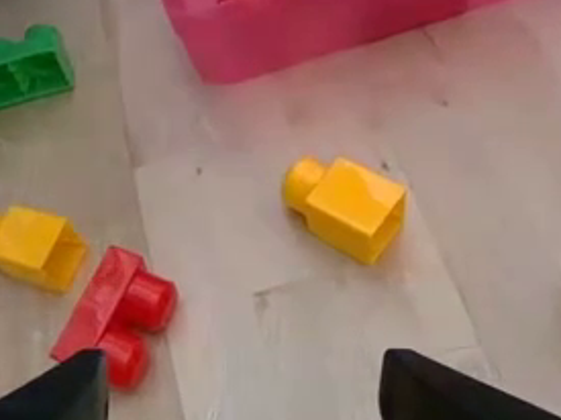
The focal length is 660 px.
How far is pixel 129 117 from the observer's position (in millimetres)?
404

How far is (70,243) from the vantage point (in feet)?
1.12

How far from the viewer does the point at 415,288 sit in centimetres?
32.7

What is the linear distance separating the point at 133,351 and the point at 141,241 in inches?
2.95

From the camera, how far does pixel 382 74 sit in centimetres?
39.7

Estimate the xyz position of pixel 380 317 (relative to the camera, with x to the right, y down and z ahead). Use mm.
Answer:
(46, 52, 321)

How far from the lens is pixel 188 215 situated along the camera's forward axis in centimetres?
36.3

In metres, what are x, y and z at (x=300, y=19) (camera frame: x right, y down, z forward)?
(0.009, -0.104, 0.375)

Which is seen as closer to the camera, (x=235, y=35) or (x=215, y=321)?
(x=215, y=321)

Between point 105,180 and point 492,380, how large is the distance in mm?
232

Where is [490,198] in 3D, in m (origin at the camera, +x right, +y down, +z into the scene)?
(0.103, -0.005, 0.347)

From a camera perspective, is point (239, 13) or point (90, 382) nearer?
point (90, 382)

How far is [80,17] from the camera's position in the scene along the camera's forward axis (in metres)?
0.46

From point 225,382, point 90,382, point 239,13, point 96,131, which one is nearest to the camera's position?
point 90,382

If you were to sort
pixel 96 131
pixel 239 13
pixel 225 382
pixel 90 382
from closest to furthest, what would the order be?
pixel 90 382, pixel 225 382, pixel 239 13, pixel 96 131

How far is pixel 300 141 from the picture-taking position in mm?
379

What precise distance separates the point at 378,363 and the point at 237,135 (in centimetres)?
15.5

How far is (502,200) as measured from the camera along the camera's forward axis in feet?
1.14

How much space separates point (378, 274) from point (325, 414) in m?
0.07

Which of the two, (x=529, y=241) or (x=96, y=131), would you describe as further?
(x=96, y=131)

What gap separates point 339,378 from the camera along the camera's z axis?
308mm

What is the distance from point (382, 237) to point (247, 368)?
89 mm

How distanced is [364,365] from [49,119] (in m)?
0.25
